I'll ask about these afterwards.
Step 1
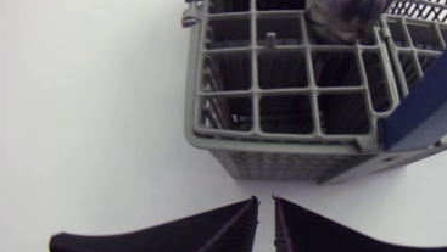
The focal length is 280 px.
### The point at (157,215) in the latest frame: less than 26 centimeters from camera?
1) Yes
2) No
1

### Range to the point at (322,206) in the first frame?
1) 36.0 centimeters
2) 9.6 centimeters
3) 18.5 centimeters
3

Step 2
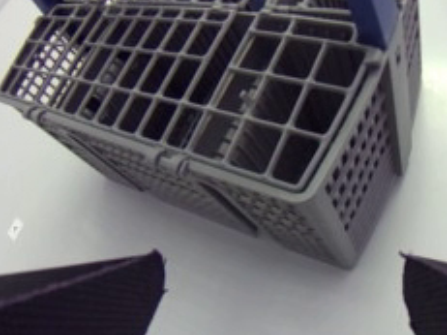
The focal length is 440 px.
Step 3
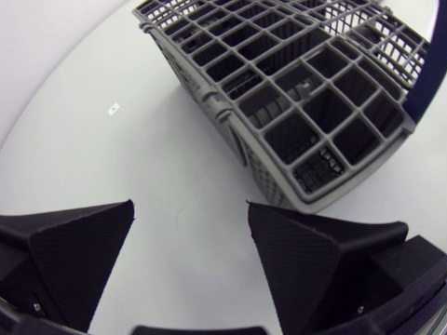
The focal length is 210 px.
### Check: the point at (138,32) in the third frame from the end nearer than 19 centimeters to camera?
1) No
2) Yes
1

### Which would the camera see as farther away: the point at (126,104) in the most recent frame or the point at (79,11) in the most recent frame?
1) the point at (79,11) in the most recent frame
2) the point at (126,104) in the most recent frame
1

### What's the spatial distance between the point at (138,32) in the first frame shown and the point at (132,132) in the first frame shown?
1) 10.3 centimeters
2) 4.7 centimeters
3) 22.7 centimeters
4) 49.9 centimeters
1

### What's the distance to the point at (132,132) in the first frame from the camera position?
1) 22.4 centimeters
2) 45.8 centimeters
1

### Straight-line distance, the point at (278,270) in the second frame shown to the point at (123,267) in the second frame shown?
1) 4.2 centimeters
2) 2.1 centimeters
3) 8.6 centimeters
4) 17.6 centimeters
4

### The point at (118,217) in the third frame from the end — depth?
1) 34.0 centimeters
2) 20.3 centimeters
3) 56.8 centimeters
2

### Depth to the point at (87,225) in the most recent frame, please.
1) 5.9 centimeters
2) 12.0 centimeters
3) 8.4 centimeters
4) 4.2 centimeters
1

